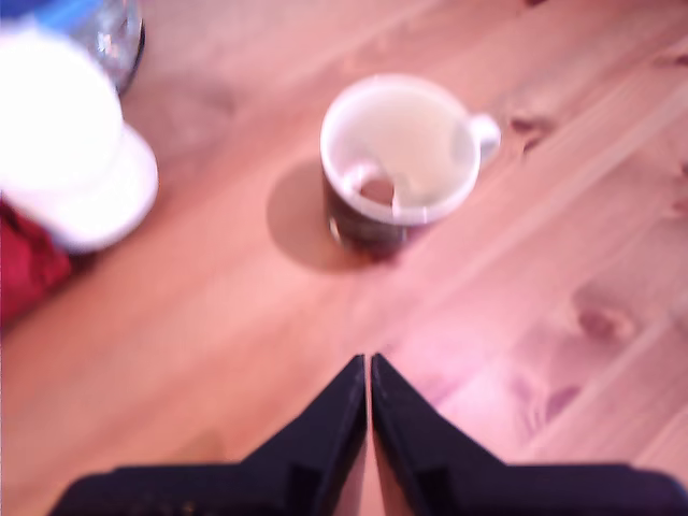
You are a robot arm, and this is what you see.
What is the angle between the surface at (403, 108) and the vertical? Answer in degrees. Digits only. 18
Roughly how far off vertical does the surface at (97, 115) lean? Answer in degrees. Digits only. 17
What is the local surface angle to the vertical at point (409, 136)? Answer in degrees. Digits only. 1
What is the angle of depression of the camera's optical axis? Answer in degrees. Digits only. 69
